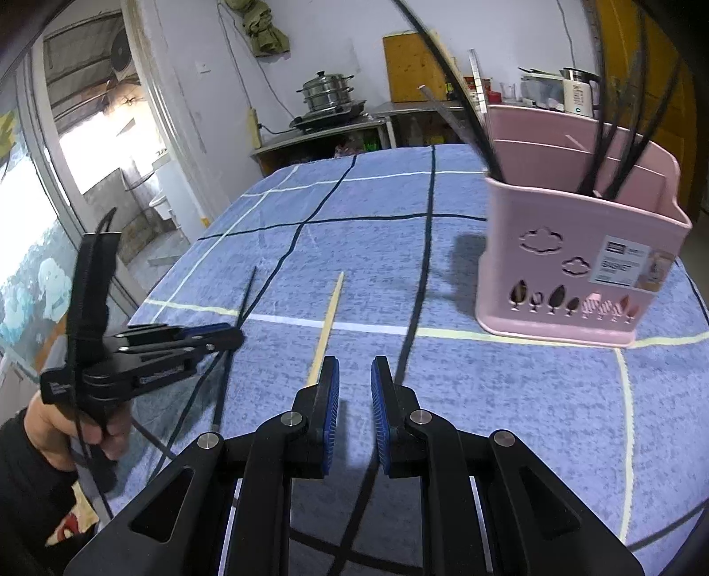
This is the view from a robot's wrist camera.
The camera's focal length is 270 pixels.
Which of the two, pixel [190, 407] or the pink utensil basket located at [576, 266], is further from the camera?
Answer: Pixel [190, 407] is the farther one.
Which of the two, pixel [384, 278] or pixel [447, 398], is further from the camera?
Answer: Pixel [384, 278] is the farther one.
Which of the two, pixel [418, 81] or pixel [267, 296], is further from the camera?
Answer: Pixel [418, 81] is the farther one.
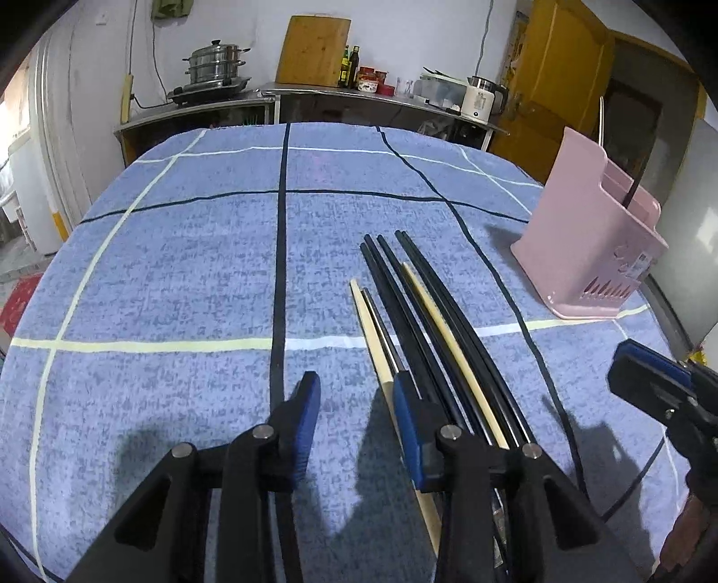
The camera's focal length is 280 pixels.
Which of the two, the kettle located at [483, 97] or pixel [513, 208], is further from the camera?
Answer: The kettle located at [483, 97] is the farther one.
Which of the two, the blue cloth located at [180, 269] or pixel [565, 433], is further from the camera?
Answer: The blue cloth located at [180, 269] is the farther one.
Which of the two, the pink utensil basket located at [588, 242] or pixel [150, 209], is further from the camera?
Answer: Pixel [150, 209] is the farther one.
